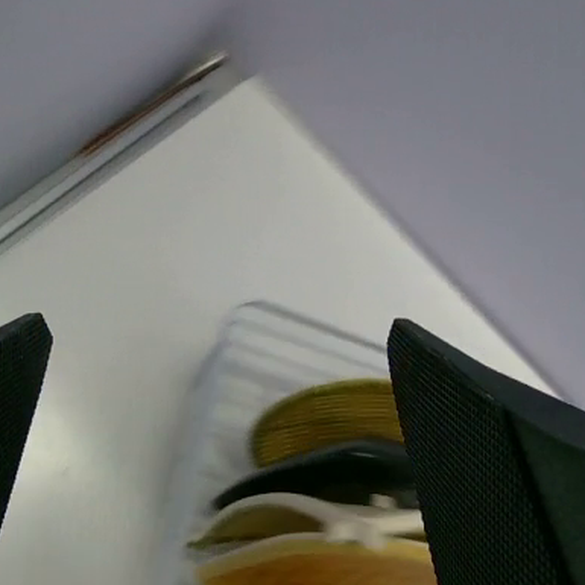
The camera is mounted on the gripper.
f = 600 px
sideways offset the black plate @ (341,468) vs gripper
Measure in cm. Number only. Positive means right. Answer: 6.1
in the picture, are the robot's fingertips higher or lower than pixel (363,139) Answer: lower
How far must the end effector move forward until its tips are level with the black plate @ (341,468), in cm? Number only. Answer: 3.6
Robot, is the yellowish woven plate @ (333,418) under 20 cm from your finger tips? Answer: no
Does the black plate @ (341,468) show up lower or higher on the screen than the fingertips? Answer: lower
